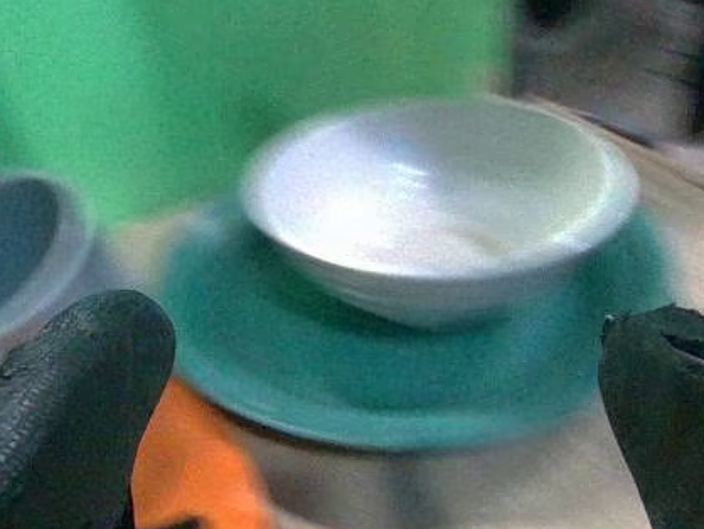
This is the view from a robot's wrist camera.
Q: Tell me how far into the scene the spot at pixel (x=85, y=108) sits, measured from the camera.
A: 0.352 meters.
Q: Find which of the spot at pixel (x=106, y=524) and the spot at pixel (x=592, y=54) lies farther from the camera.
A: The spot at pixel (x=592, y=54).
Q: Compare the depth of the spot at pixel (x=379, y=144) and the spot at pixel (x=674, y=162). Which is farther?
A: The spot at pixel (x=674, y=162).
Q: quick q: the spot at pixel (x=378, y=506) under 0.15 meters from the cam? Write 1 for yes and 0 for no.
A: 0
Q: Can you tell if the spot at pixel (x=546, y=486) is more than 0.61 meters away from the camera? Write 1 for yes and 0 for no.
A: 0
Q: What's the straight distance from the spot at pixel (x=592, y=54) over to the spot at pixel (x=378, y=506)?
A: 0.753 meters.
